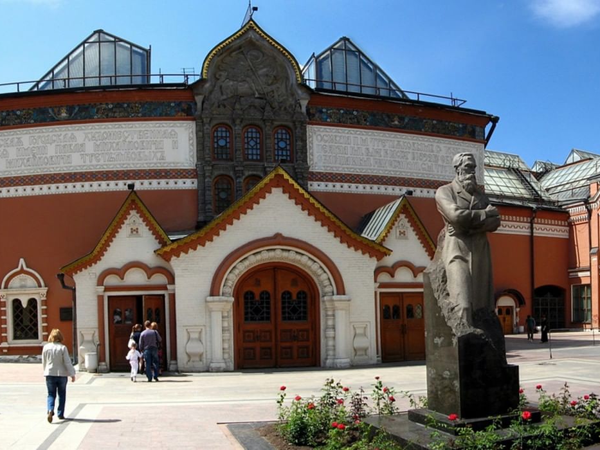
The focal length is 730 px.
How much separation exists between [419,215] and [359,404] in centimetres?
1744

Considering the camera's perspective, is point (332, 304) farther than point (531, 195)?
No

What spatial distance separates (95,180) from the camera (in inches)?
979

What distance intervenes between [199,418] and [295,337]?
901 centimetres

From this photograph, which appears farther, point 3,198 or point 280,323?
point 3,198

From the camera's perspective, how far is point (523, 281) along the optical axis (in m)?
37.4

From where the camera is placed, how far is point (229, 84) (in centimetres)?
2503

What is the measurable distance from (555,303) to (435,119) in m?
17.3

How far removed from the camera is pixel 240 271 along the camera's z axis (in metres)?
20.7

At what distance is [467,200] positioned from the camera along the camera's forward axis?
9354mm

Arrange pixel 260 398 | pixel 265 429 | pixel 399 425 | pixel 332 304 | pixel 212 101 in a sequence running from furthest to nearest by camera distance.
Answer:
pixel 212 101 > pixel 332 304 > pixel 260 398 > pixel 265 429 > pixel 399 425

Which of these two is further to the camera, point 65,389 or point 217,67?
point 217,67

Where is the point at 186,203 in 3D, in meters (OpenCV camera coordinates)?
(-3.83, -0.73, 24.93)

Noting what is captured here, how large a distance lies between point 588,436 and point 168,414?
7347 mm

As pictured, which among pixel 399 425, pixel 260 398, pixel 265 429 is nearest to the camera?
pixel 399 425

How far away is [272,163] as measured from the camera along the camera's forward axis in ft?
83.3

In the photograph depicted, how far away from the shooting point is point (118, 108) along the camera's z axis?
2517 centimetres

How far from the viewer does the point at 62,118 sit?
2524 cm

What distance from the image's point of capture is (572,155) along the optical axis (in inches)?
2095

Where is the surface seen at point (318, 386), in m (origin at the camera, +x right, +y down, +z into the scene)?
(0.41, 3.68, 16.61)

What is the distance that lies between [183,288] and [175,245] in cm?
122

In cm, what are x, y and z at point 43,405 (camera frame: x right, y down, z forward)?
(-497, 350, 1449)

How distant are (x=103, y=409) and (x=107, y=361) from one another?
772 centimetres
